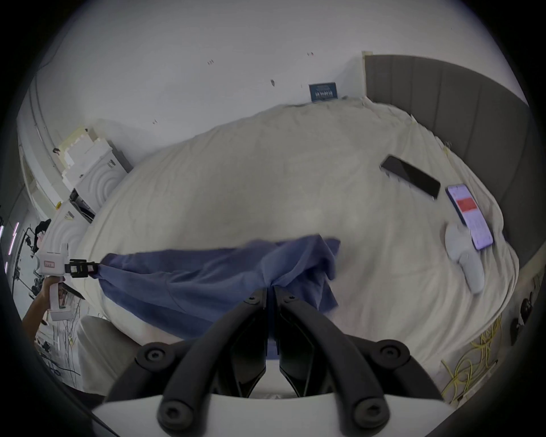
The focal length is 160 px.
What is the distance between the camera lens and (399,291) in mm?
164

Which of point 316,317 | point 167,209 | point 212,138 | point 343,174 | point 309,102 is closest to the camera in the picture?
point 316,317

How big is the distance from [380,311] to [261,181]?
351mm

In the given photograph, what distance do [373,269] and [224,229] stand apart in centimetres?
27.7

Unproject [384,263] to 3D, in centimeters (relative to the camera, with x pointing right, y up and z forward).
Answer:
(16.2, -6.6, 19.5)

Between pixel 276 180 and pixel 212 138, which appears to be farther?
pixel 212 138

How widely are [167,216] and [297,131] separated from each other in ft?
1.65

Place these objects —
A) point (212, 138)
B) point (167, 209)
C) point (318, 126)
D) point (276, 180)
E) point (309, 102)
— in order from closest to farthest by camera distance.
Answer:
point (276, 180) → point (167, 209) → point (318, 126) → point (212, 138) → point (309, 102)

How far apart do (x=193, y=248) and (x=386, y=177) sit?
442 millimetres

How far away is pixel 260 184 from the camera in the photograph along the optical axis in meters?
0.37

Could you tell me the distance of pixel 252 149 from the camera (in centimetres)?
50.3

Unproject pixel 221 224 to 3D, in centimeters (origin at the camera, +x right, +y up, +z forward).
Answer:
(-11.0, -1.1, 33.1)

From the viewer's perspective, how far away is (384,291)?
0.17 m

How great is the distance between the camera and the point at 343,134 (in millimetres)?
423

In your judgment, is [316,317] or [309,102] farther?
[309,102]

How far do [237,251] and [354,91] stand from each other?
1193mm

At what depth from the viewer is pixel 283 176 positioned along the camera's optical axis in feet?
1.21

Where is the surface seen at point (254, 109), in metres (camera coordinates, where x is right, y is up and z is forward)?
(-0.131, 0.742, 0.936)

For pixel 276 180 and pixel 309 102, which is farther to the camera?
pixel 309 102

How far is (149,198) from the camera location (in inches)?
20.26

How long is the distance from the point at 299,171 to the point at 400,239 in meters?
0.26

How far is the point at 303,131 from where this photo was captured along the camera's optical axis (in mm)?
500

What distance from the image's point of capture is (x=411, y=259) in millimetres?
182
